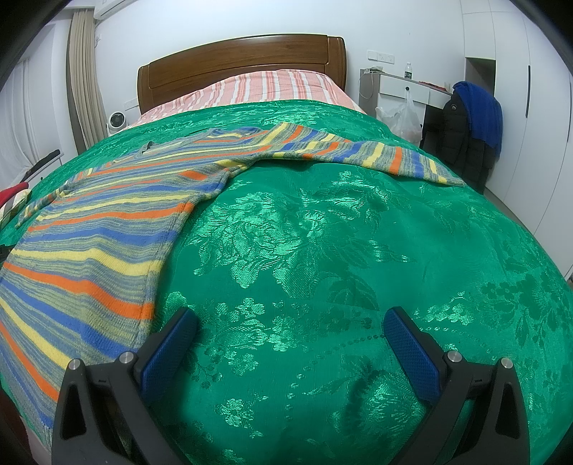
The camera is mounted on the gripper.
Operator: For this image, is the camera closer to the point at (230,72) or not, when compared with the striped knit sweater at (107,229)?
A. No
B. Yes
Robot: A.
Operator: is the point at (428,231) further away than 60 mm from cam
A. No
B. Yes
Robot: B.
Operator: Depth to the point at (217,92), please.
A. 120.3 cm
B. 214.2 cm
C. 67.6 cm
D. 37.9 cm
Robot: A.
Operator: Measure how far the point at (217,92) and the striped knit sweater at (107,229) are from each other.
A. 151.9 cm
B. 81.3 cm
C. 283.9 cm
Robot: A.
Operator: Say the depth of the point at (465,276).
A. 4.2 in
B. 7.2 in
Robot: A.
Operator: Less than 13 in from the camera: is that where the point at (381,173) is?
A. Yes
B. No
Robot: A.
